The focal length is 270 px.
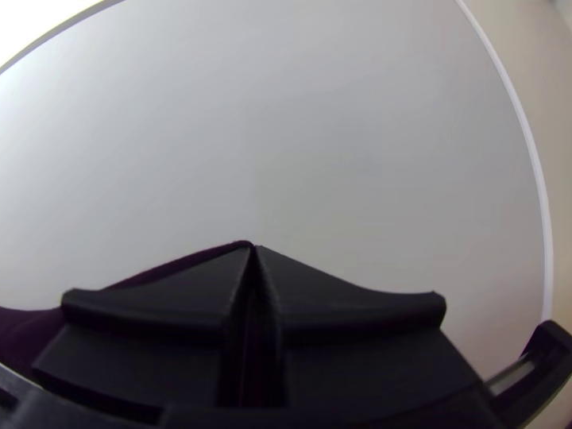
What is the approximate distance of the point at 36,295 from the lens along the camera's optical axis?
0.39 metres

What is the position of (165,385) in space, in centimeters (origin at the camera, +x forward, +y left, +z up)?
(3.1, 1.6, -2.5)

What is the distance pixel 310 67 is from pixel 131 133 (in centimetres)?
32.9

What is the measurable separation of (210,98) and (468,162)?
46.9 cm

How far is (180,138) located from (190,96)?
75 mm

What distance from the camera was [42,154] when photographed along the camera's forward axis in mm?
400

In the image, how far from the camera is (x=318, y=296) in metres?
0.05

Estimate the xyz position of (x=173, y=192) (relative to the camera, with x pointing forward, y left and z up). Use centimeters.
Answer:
(41.0, 17.9, 3.3)

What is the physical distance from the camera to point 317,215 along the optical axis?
413 mm

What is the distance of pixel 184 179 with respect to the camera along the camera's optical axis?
16.16 inches

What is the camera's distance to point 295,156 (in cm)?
41.0

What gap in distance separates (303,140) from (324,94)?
8.5 centimetres

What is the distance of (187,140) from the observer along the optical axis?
15.91 inches

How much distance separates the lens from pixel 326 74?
0.41m

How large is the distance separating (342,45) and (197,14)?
286 mm

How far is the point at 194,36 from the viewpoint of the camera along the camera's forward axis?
1.317 feet

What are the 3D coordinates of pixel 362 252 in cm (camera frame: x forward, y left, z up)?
(41.1, -11.9, -6.0)

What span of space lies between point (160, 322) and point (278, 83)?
1.426 feet
